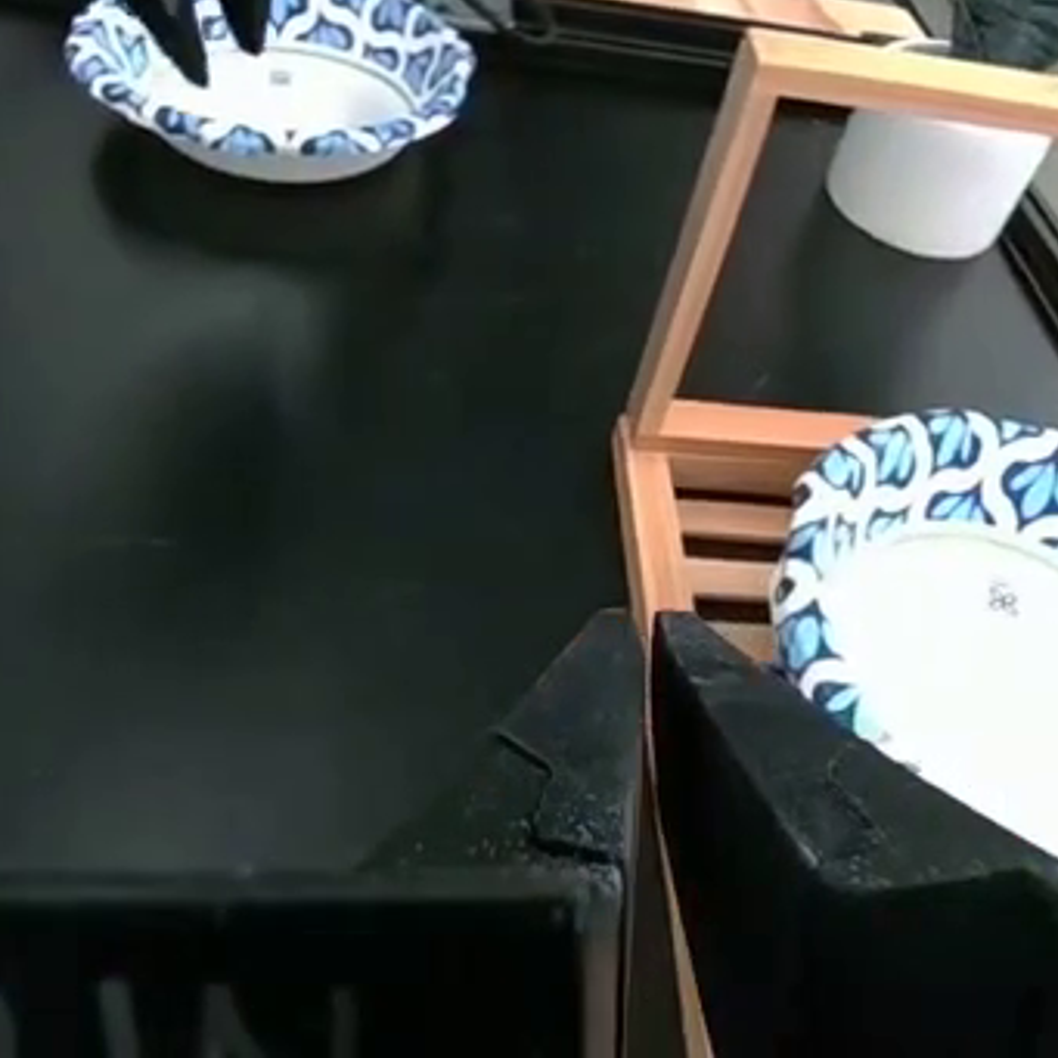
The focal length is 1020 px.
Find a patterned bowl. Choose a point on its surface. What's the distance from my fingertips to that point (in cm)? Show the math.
Where the fingertips would meet: pixel (663, 678), depth ~ 10.9 cm
Patterned bowl: pixel (308, 94), depth ~ 53.6 cm
Ahead = object depth - fingertip depth = 53.6 - 10.9 = 42.7 cm
Right of the fingertips ~ -14.6 cm
Down from the fingertips ~ -23.7 cm
Straight-line distance = sqrt(ahead**2 + right**2 + down**2) = sqrt(42.7**2 + (-14.6)**2 + (-23.7)**2) = 51.0 cm
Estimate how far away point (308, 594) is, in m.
0.330
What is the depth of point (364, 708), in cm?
30.5
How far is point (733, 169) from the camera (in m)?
0.292
